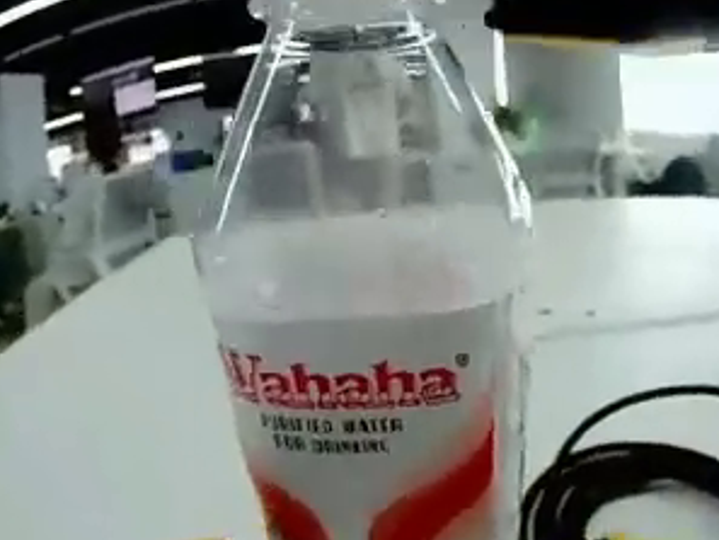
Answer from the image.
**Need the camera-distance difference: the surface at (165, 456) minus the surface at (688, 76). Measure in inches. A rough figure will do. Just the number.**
-109

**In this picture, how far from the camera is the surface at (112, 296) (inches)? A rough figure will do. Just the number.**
21

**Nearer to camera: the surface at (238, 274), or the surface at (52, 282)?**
surface at (238, 274)

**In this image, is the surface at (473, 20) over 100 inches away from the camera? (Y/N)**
Y

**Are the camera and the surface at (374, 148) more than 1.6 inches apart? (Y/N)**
Y

